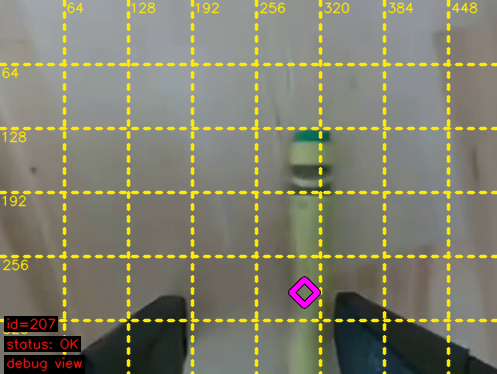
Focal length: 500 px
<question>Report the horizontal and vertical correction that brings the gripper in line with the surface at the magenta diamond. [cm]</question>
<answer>The offset is 0.9 cm right and 0.8 cm up.</answer>
